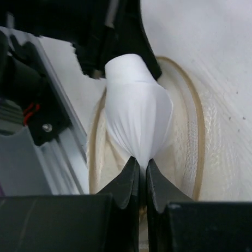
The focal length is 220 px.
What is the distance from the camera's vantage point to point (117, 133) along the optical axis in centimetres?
13.9

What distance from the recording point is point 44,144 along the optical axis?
354 millimetres

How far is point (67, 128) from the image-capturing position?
1.121 feet

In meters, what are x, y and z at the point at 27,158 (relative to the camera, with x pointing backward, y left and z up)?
(-0.363, 0.160, -0.053)

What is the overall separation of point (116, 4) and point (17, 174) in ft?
1.04

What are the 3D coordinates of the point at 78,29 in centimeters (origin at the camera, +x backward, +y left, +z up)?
(-17.6, 3.8, 7.7)

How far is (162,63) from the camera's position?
0.29m

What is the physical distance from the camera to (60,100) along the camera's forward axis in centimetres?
35.7

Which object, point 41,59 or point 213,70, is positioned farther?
point 41,59

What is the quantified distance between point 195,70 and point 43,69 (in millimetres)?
260

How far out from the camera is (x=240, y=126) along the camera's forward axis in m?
0.24

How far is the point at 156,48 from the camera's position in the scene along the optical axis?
0.31 m

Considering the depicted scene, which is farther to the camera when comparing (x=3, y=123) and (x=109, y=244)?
(x=3, y=123)

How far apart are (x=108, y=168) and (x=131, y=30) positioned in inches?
5.11

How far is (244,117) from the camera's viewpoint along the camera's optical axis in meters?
0.24

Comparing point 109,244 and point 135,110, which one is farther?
point 135,110

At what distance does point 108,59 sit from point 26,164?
25.3cm

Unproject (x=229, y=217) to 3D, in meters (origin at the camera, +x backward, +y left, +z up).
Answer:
(-0.030, -0.015, -0.014)

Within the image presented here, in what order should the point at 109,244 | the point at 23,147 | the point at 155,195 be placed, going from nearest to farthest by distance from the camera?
the point at 109,244
the point at 155,195
the point at 23,147

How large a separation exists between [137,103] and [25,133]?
301 millimetres

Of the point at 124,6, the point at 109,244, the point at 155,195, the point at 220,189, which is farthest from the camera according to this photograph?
the point at 220,189

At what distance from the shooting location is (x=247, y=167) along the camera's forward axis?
229 millimetres

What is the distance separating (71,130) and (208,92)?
207 millimetres
